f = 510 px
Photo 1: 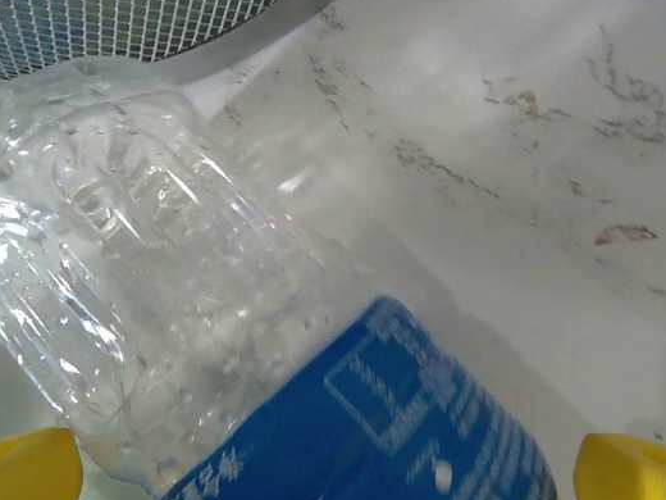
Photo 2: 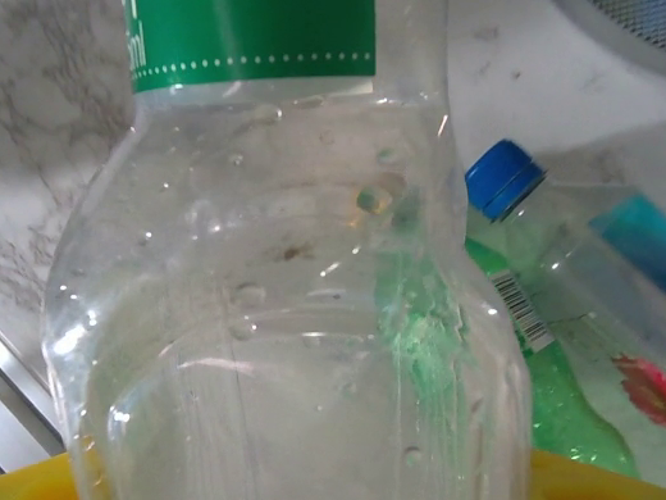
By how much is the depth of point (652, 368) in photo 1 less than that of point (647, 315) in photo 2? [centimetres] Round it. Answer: 11
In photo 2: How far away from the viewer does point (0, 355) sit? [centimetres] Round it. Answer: 24
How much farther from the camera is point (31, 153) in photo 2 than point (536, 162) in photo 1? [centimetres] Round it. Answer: 12
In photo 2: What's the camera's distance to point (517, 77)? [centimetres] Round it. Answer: 25
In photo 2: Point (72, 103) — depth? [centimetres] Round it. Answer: 26
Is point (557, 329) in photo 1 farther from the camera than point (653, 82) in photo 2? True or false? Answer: False.
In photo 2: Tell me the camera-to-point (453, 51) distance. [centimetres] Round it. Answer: 26
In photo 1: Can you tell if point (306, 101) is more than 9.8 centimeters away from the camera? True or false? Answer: True.
